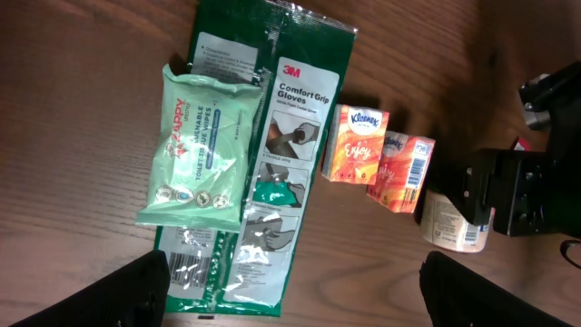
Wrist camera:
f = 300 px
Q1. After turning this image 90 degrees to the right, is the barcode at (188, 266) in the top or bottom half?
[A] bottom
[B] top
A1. B

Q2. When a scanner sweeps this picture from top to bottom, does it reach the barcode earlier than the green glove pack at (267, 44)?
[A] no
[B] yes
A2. A

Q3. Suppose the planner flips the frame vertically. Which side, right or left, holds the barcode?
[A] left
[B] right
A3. A

